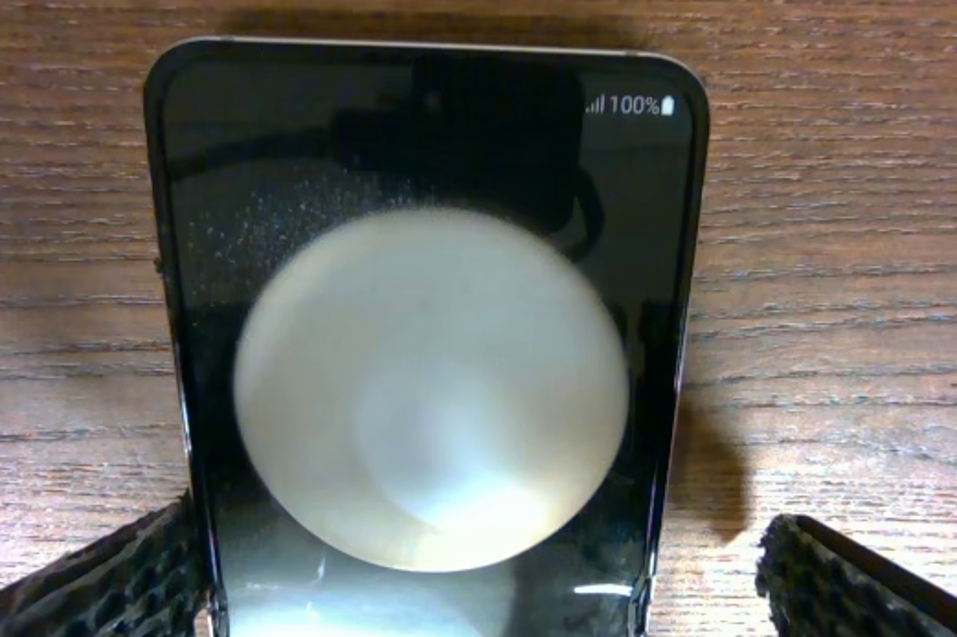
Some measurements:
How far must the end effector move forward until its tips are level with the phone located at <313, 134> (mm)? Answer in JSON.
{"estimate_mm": 8}
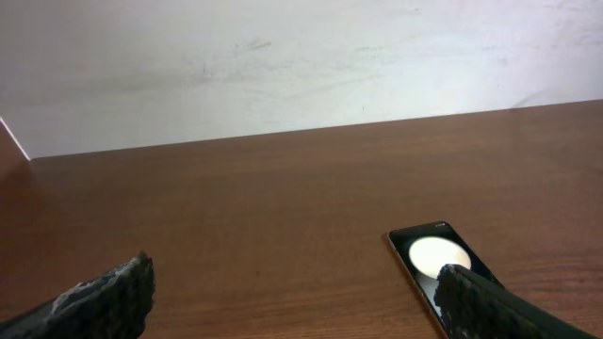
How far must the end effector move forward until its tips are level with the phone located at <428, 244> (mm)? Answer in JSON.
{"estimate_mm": 184}
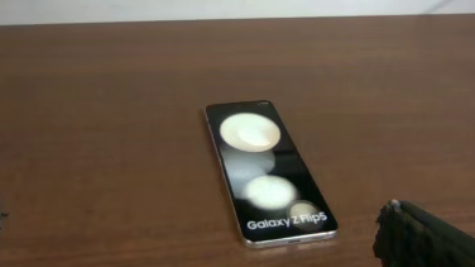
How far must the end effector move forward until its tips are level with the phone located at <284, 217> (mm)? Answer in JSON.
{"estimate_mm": 155}
